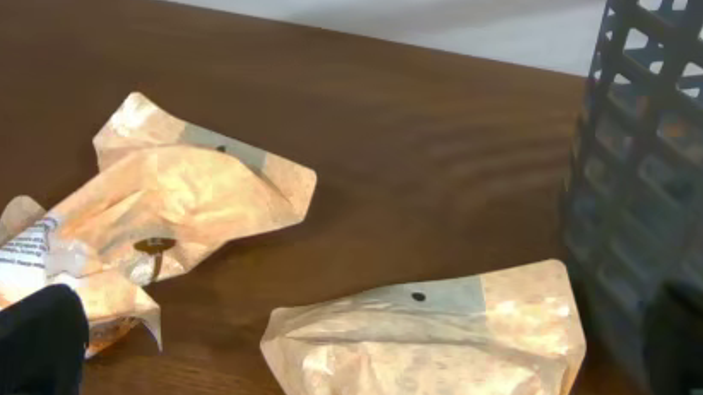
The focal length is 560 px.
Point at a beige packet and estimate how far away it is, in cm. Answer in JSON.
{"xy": [457, 349], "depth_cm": 23.1}
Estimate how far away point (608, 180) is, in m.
0.270
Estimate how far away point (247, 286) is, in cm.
30.5
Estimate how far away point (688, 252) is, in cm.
23.0
